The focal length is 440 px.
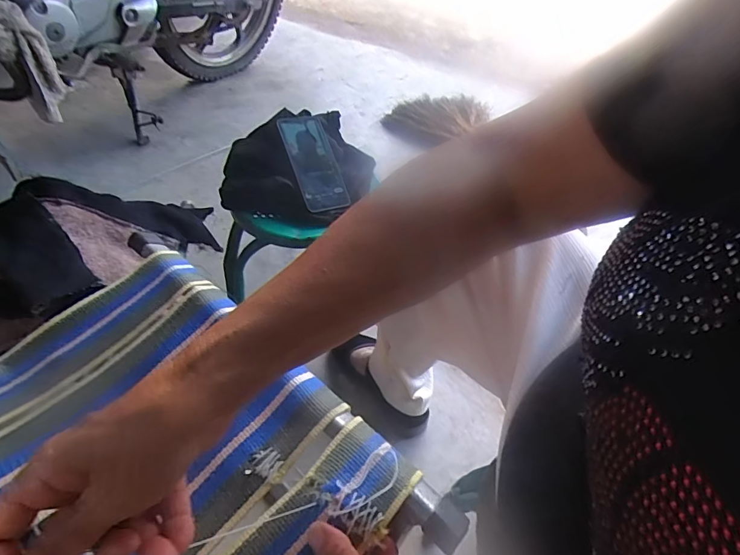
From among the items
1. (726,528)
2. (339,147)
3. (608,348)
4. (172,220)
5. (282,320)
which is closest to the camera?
(726,528)

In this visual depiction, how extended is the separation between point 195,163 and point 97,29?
37.4 cm

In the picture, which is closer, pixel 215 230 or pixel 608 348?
pixel 608 348

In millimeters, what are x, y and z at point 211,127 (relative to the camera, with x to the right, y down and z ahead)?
(-491, -464, 1362)

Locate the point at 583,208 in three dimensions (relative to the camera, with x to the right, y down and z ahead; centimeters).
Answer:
(12.1, -3.9, 25.0)

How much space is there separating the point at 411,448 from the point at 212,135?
3.560ft

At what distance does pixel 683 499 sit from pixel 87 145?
1430mm

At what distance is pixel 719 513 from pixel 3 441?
1.298 ft

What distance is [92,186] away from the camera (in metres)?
1.10

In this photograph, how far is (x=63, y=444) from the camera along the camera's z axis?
0.20 m

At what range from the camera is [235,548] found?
245 mm

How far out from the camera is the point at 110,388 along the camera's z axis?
33.0 centimetres

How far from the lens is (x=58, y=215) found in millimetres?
539

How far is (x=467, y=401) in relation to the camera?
766 millimetres

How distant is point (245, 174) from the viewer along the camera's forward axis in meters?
0.69

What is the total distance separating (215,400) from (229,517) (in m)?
0.11

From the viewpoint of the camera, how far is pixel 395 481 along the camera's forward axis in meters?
0.27

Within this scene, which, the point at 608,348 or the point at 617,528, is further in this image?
the point at 608,348

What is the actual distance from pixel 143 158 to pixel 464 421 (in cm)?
106.8

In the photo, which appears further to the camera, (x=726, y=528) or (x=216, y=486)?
(x=216, y=486)

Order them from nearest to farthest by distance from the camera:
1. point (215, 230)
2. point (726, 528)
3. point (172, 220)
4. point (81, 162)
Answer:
1. point (726, 528)
2. point (172, 220)
3. point (215, 230)
4. point (81, 162)

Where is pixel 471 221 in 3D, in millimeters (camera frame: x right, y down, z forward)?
(58, -32, 250)

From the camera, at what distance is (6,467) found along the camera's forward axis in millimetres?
292
